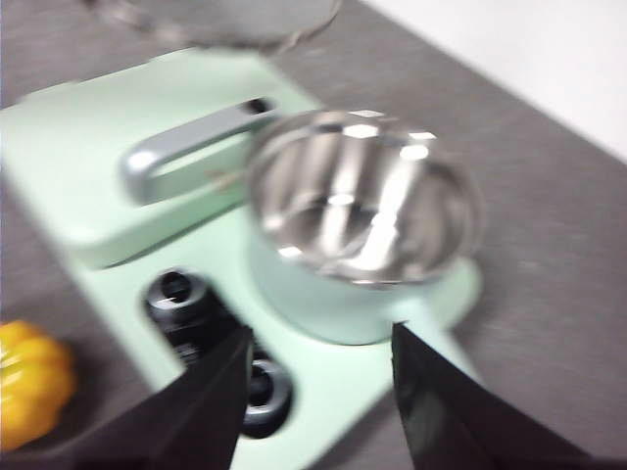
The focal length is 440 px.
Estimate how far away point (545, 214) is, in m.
0.51
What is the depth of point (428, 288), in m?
0.26
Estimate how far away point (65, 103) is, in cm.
36.5
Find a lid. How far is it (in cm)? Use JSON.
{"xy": [69, 136], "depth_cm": 34.3}
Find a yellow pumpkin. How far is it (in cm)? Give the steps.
Position in the image: (37, 379)
Edge pixels: (37, 328), (37, 437)
Size in pixels = 437 - 328 = 109 px
Actual size: about 6.8 cm
Distance = focal length * actual size / size in pixels = 440 * 6.8 / 109 = 27.4 cm
